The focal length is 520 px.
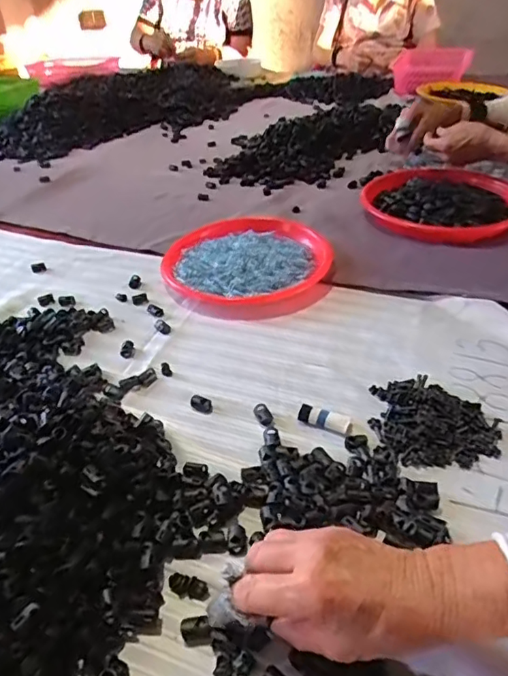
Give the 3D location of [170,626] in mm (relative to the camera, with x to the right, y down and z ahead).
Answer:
(-57, 196, 351)

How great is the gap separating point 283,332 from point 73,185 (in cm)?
60.1

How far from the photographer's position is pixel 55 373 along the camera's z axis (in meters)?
0.531

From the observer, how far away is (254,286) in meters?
0.655

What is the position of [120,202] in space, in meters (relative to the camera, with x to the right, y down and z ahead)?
(-0.240, -0.245, 0.933)

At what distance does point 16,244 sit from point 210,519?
1.957 feet

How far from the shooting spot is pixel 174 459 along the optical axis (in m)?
0.453

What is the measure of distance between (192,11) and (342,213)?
1.252 metres

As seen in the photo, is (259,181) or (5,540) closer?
(5,540)

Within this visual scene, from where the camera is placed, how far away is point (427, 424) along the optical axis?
0.454m

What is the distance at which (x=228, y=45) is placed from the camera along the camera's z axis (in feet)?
5.371

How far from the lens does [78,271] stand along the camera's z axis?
0.742 meters

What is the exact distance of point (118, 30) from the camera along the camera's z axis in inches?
88.98

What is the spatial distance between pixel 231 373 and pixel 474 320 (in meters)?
0.277

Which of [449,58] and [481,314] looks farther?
[449,58]

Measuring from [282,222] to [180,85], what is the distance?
81.9cm

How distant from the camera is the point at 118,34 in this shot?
7.439ft

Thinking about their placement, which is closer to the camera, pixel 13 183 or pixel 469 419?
pixel 469 419

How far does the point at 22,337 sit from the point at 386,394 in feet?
1.320

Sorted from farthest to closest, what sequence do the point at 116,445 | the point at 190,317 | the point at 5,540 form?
the point at 190,317 > the point at 116,445 > the point at 5,540

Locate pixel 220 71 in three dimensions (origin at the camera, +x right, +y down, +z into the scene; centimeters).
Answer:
(-9.4, -74.1, 143.9)

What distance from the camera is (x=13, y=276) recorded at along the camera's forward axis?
0.731 m

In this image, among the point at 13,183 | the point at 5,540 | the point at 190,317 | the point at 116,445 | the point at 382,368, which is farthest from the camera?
the point at 13,183
